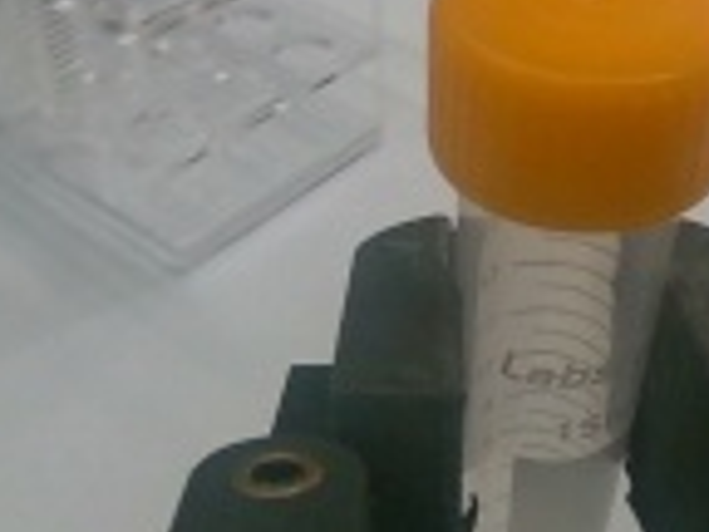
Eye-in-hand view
Query: Please report the distance between the lens and the surface at x=524, y=475. Report lengths in mm.
Result: around 85 millimeters
Query: Which has the larger distance to the camera, the surface at x=484, y=322 or the surface at x=130, y=475?
Result: the surface at x=130, y=475
Query: Is the distance from the camera to the surface at x=51, y=160 smaller than the distance from the camera to the surface at x=233, y=386?
Result: no
Query: I need to know if the surface at x=66, y=199 is closer than 100 millimeters to the camera.
Result: no
Query: What distance is there between the surface at x=233, y=386 and the surface at x=130, y=475 in mm?
Result: around 33 millimeters
Query: Checking: how far is the surface at x=302, y=214 from my camera right now in mm?
Result: around 307 millimeters
